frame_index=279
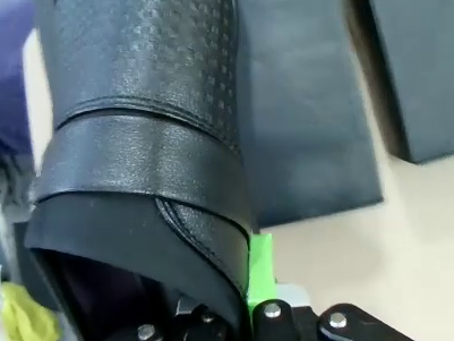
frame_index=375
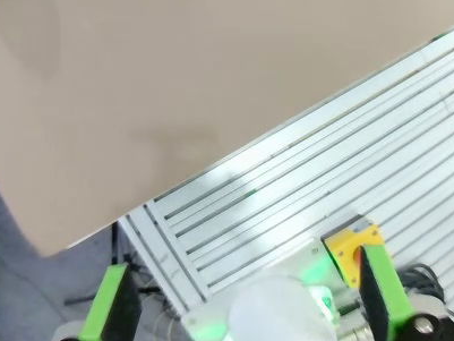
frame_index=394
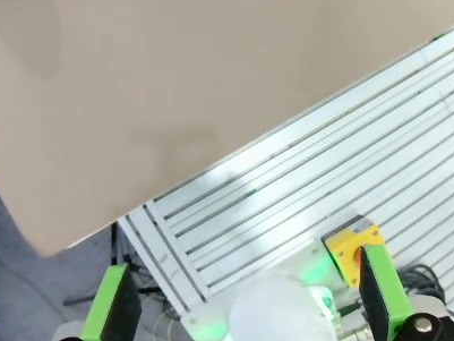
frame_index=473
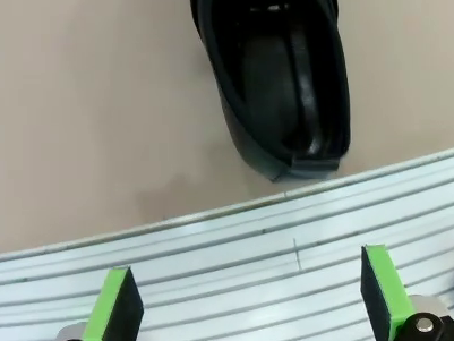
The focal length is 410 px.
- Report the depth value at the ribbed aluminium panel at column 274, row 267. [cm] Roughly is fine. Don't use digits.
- forty-six centimetres
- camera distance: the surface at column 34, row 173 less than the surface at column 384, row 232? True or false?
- true
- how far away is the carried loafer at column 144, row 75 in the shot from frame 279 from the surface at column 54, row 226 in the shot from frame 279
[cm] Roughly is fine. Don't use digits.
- five centimetres
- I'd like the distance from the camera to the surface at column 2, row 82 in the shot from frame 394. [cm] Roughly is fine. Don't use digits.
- forty centimetres
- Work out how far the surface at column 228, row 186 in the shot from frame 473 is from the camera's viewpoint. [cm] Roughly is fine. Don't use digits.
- twenty-nine centimetres
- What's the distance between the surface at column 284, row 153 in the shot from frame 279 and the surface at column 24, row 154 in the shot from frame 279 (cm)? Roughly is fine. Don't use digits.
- eighty-one centimetres
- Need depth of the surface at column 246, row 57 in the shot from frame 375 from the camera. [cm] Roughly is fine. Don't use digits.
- forty-three centimetres
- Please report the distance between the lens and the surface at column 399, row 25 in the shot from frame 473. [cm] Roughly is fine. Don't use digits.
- twenty-seven centimetres
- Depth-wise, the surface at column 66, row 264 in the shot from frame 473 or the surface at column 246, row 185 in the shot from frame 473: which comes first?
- the surface at column 246, row 185 in the shot from frame 473
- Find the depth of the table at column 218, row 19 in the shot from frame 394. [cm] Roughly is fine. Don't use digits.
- forty-two centimetres
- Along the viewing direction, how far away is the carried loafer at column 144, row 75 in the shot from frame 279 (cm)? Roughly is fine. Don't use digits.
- eleven centimetres
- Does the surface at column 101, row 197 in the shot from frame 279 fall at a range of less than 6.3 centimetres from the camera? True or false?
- false
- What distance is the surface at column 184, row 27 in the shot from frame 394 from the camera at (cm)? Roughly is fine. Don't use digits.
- forty-two centimetres
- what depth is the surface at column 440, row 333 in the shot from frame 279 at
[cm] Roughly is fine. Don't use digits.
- twenty-nine centimetres
